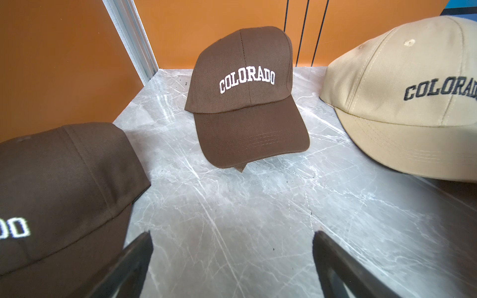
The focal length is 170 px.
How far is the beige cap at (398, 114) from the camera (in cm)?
20.2
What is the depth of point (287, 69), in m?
0.249
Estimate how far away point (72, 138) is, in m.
0.157
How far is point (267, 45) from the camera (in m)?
0.228
